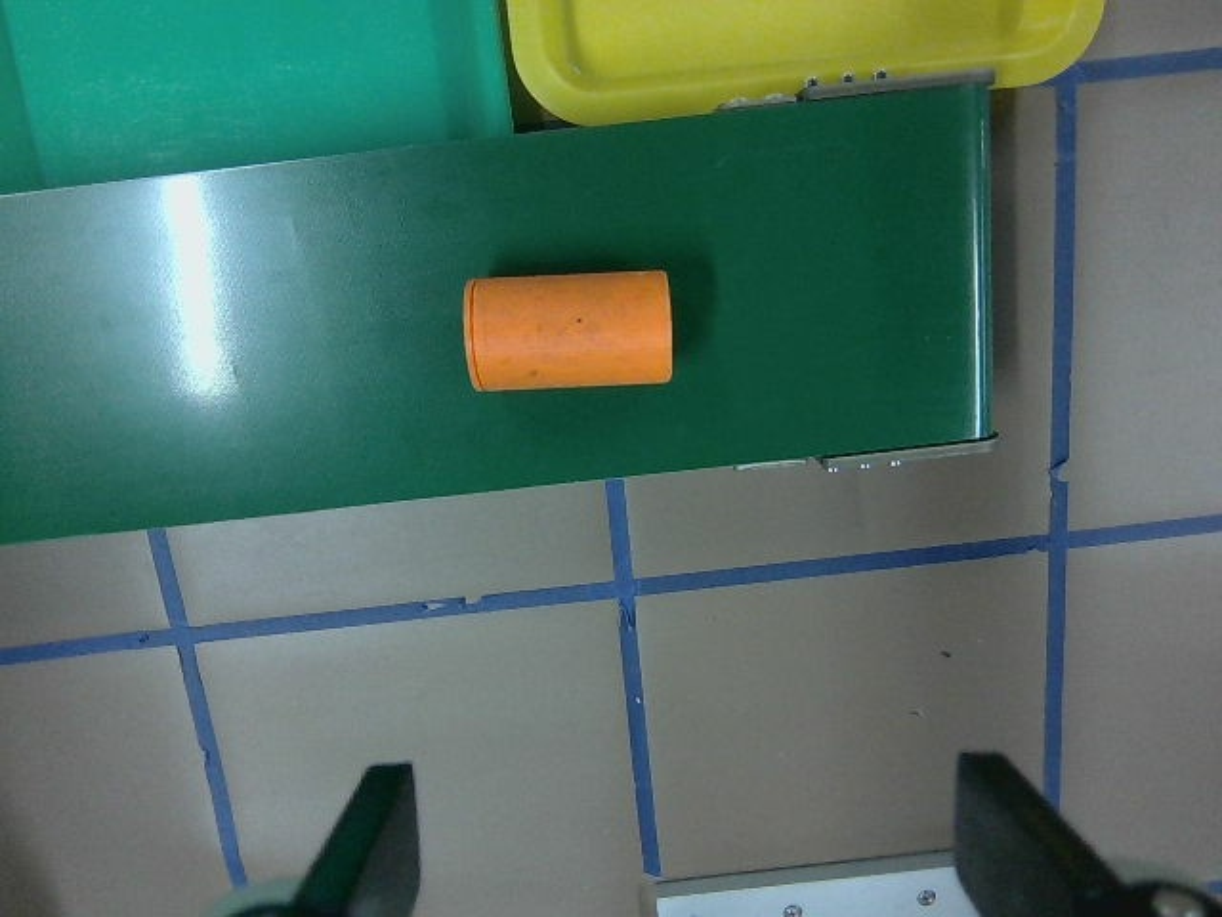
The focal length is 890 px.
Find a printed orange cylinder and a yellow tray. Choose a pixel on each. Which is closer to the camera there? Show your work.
Printed orange cylinder: pixel (562, 329), depth: about 34.3 cm
Yellow tray: pixel (604, 62), depth: about 42.0 cm
Depths: 34.3 < 42.0
Closer to the camera: printed orange cylinder
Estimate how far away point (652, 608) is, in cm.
49.0
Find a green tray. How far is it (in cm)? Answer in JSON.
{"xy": [117, 86], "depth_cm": 41.8}
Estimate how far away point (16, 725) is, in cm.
50.1
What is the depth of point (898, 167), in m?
0.368
